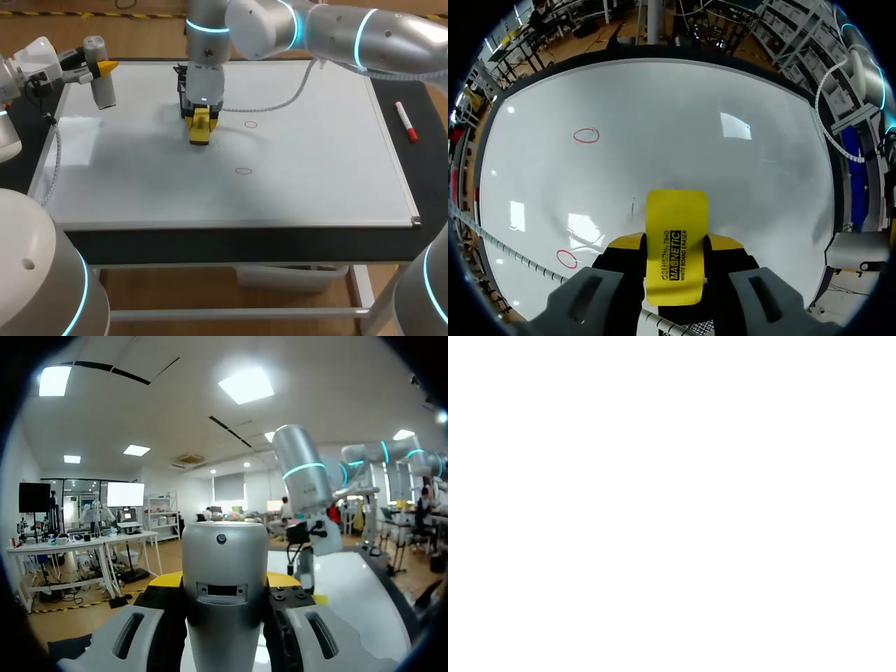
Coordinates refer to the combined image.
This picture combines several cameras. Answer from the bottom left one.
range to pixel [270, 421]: 2.4 metres
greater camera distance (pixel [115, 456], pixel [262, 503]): pixel [262, 503]
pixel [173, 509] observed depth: 5.2 metres
